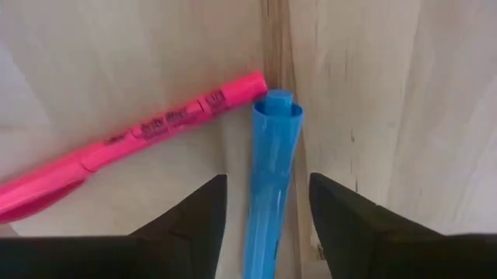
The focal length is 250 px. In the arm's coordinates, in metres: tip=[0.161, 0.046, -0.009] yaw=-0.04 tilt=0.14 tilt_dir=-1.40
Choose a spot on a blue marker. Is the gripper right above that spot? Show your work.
Blue marker: pixel (271, 170)
Where the gripper would land: (270, 184)
Offset right in the picture ≈ -0.002 m
Offset up in the picture ≈ 0.014 m
Picture right, in the arm's axes = (cos(yaw), sin(yaw)) = (cos(-0.04), sin(-0.04)) = (0.999, -0.040)
Picture up, in the arm's axes = (-sin(yaw), cos(yaw)) = (0.040, 0.999)
Move = offset right · picture right + offset up · picture up = -0.002 · (0.999, -0.040) + 0.014 · (0.040, 0.999) = (-0.001, 0.014) m
Target = tip + move = (0.161, 0.046) + (-0.001, 0.014) = (0.160, 0.060) m
Length of the move = √((-0.001)² + 0.014²) = 0.014 m
Lined up (within 0.02 m)? 0.014 < 0.02, so yes
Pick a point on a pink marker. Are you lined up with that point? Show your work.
Pink marker: pixel (140, 139)
Where the gripper would land: (270, 184)
Offset right in the picture ≈ -0.051 m
Offset up in the picture ≈ 0.023 m
Picture right, in the arm's axes = (cos(yaw), sin(yaw)) = (cos(-0.04), sin(-0.04)) = (0.999, -0.040)
Picture up, in the arm's axes = (-sin(yaw), cos(yaw)) = (0.040, 0.999)
Move = offset right · picture right + offset up · picture up = -0.051 · (0.999, -0.040) + 0.023 · (0.040, 0.999) = (-0.050, 0.025) m
Target = tip + move = (0.161, 0.046) + (-0.050, 0.025) = (0.111, 0.071) m
Length of the move = √((-0.050)² + 0.025²) = 0.056 m
Lined up (within 0.02 m)? 0.056 ≥ 0.02, so no
